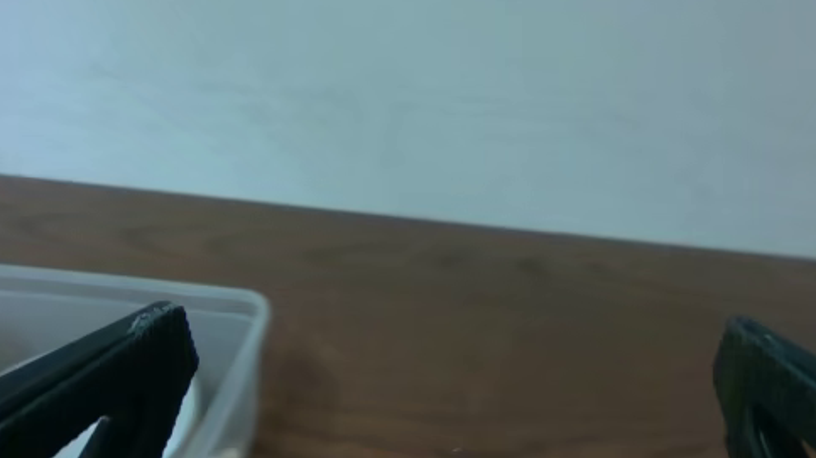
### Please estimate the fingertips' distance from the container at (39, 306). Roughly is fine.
34 centimeters

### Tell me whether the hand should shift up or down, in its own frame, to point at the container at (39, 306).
down

